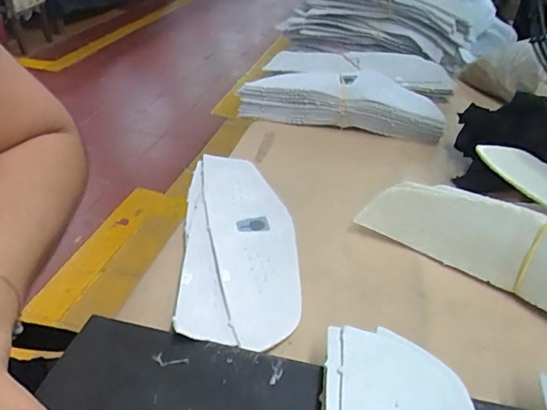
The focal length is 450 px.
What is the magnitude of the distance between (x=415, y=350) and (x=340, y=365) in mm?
36

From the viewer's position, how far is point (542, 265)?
0.28 m

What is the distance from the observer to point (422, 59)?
0.55 metres

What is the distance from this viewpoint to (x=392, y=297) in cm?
29.7

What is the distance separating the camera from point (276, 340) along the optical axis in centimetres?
25.2

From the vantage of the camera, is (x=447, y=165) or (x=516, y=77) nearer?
(x=447, y=165)

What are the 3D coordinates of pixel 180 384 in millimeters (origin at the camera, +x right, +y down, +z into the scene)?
(-43, 84, 211)

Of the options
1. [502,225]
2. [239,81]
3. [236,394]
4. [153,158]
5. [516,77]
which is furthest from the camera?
[239,81]

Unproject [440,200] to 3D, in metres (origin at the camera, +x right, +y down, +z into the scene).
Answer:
(0.113, -0.003, 0.305)

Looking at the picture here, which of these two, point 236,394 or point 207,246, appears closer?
point 236,394

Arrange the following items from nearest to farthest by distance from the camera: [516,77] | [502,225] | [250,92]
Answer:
1. [502,225]
2. [250,92]
3. [516,77]

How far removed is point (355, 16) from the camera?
0.57m

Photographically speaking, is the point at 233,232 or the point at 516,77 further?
the point at 516,77

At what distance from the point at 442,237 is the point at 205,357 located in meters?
0.18

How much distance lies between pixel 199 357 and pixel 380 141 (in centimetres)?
30.7

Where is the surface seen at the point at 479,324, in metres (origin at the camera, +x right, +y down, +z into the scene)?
(0.127, 0.074, 0.278)

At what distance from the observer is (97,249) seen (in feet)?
4.68

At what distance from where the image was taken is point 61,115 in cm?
32.9

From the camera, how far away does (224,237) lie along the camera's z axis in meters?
0.31

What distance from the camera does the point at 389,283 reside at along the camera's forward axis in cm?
30.5

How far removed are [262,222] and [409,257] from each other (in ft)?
0.35

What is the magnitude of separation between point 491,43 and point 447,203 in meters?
0.46
